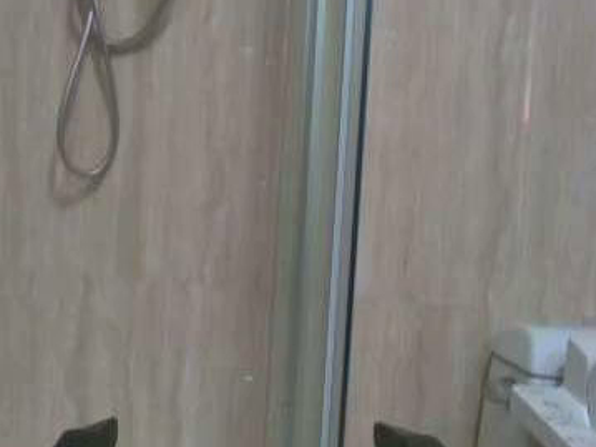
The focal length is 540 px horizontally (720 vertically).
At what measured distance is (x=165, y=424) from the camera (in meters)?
1.091

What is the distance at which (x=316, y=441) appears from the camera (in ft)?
2.372

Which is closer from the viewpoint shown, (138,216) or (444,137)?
(138,216)

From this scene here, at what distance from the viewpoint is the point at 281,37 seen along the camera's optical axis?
1.137 m

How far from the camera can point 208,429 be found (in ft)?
3.626

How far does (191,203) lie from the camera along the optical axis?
3.615 feet

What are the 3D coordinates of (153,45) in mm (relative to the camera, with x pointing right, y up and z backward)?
(-298, 275, -1094)

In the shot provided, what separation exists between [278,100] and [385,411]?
1.774ft

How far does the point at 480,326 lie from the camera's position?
3.949ft

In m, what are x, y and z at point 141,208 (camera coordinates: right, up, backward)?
(-0.322, 0.024, -1.085)

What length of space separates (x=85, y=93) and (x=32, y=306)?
13.68 inches

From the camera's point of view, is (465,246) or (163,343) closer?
(163,343)

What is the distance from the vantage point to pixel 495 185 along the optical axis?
1.216 m

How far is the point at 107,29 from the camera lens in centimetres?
107.8

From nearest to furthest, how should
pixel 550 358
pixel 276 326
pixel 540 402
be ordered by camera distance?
pixel 540 402
pixel 550 358
pixel 276 326

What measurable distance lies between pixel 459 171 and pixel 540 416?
1.440ft

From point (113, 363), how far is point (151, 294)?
0.134 m

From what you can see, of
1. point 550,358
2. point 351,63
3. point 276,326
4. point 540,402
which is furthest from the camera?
point 276,326

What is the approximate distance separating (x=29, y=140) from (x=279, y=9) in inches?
21.89

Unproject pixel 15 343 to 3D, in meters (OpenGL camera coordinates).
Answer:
(-0.582, -0.184, -1.039)

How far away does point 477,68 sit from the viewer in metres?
1.215

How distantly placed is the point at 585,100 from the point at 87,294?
1.100 metres

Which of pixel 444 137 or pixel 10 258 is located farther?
pixel 444 137
